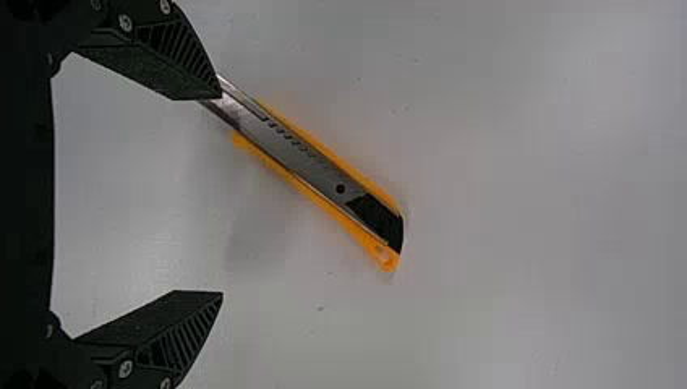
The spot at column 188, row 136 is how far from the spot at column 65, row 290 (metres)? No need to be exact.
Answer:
0.11 metres
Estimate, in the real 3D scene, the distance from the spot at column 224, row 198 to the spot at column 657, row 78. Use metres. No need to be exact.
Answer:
0.30 metres
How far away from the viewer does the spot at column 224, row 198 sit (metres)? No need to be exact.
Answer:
0.21 metres
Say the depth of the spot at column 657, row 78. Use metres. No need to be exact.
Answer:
0.24 metres
